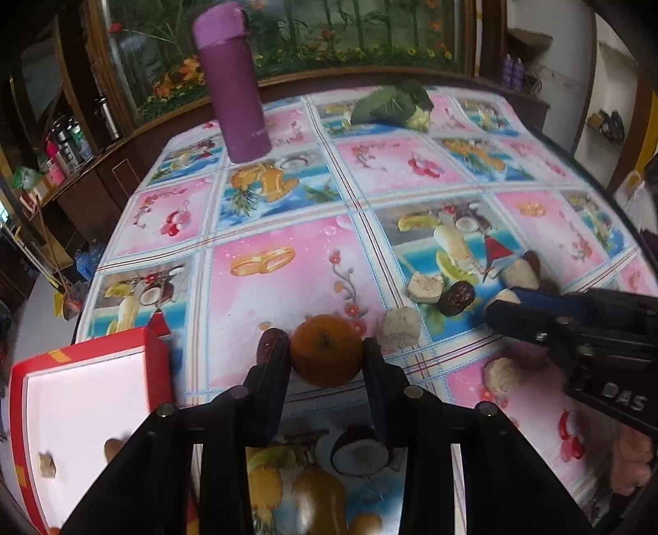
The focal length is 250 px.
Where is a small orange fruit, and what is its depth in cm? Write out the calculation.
Location: (325, 346)
Opposite edges: (302, 323), (349, 379)
Size in pixels = √((349 − 302)² + (379 − 323)²) = 73 px
Real size ≈ 3.4 cm
Depth = focal length × real size ÷ size in pixels = 250 × 3.4 ÷ 73 = 11.6 cm
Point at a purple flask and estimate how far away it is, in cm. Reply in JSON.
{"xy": [236, 119], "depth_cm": 25.9}
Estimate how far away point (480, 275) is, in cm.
17.1
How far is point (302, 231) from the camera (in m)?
0.212
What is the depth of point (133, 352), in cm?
14.2
